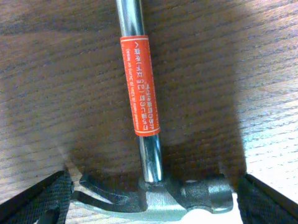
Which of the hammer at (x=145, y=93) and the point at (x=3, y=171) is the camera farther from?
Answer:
point at (x=3, y=171)
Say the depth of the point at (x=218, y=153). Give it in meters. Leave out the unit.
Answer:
0.091
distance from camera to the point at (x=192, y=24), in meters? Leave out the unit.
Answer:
0.076
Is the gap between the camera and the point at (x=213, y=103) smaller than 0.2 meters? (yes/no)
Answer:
Yes.
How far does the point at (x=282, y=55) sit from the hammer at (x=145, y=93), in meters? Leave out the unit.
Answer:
0.057
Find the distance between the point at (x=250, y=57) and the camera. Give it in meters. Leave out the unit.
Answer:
0.079
